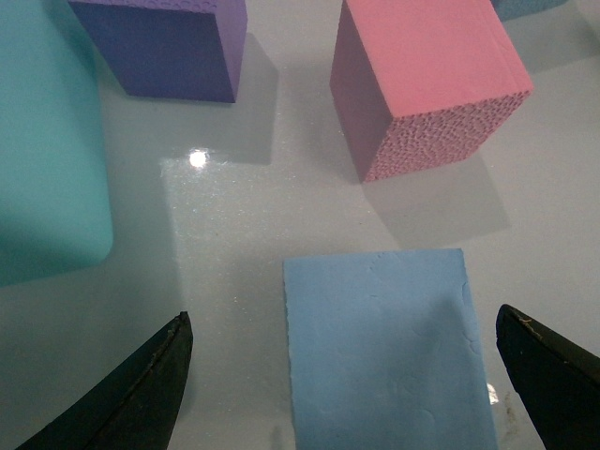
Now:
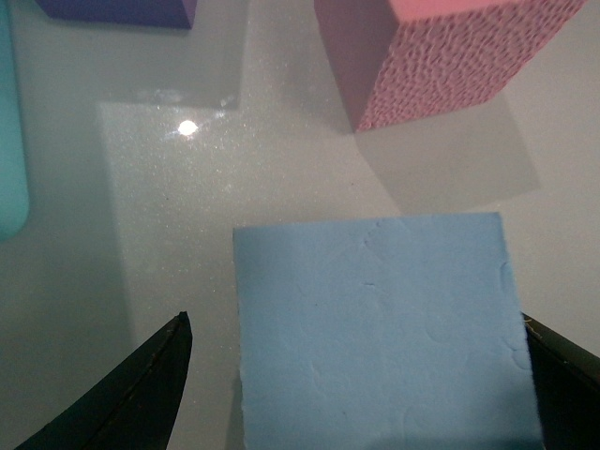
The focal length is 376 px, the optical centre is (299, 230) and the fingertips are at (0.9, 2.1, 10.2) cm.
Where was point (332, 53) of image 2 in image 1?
[344, 122]
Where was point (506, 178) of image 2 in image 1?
[482, 217]
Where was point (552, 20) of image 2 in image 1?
[503, 110]
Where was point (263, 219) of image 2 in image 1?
[293, 250]
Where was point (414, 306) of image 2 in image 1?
[403, 311]
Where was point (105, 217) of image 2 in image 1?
[168, 250]
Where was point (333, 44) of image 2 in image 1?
[345, 116]
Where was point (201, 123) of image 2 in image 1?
[241, 175]
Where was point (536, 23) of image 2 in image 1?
[492, 112]
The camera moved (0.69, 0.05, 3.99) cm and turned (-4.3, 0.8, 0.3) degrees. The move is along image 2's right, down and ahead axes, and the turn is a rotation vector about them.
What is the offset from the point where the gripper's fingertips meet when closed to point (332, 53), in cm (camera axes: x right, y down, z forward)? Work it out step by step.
Same point in image 1: (344, 122)
Lens distortion: small
Corrected for the turn = (344, 122) rotated by (4.3, -0.8, -0.3) degrees = (339, 91)
Disparity in y = 91 - 53 = 38 px
Pixels from centre = 91 - 230 = -139 px
Depth = (focal length * move down - pixels from centre * move ahead) / disparity = (376 * 0.05 - (-139) * 3.99) / 38 = (18.8 - (-554.61)) / 38 = 573.41 / 38 = 15.1 cm
Right of the camera = (x - centre x) * depth / focal length = (332 - 299) * 15.1 / 376 = 1.3 cm
Down from the camera = (y - centre y) * depth / focal length = (53 - 230) * 15.1 / 376 = -7.1 cm
From the fingertips = (right, down, depth) - fingertips = (1.3, -7.1, 15.1) - (0.9, 2.1, 10.2) = (0.4, -9.2, 4.9) cm
Would the fingertips close on that exact spot? no
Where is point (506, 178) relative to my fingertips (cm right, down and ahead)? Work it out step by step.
Same point in image 1: (482, 217)
Lens distortion: small
Corrected for the turn = (482, 217) rotated by (4.3, -0.8, -0.3) degrees = (476, 188)
Disparity in x = 476 - 506 = -30 px
Pixels from centre = 476 - 299 = 177 px
Depth = (focal length * move right - pixels from centre * move ahead) / disparity = (376 * 0.69 - 177 * 3.99) / (-30) = (259.44 - 706.23) / (-30) = -446.79 / (-30) = 14.9 cm
Right of the camera = (x - centre x) * depth / focal length = (506 - 299) * 14.9 / 376 = 8.2 cm
Down from the camera = (y - centre y) * depth / focal length = (178 - 230) * 14.9 / 376 = -2.1 cm
From the fingertips = (right, down, depth) - fingertips = (8.2, -2.1, 14.9) - (0.9, 2.1, 10.2) = (7.3, -4.2, 4.7) cm
Would the fingertips close on that exact spot? no
